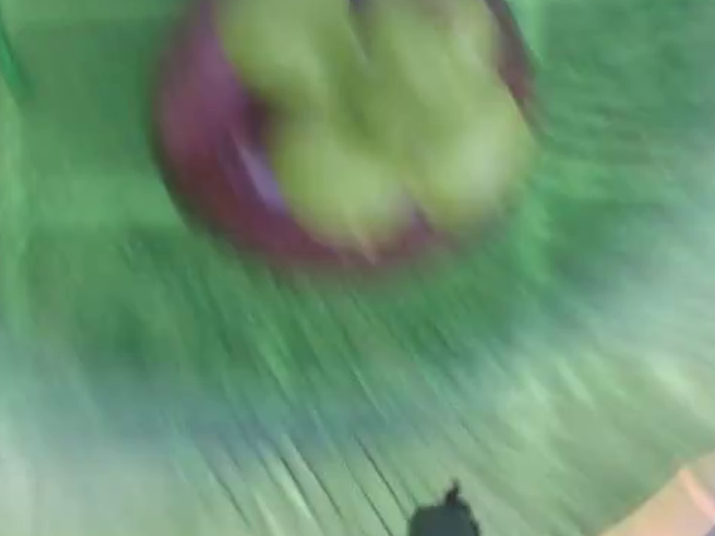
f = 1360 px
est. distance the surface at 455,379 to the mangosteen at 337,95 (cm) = 6.3
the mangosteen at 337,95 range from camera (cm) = 22.4
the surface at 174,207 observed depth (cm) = 25.2
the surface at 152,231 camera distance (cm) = 25.2
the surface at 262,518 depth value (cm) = 25.6
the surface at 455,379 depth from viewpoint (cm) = 25.6
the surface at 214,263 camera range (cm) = 25.3
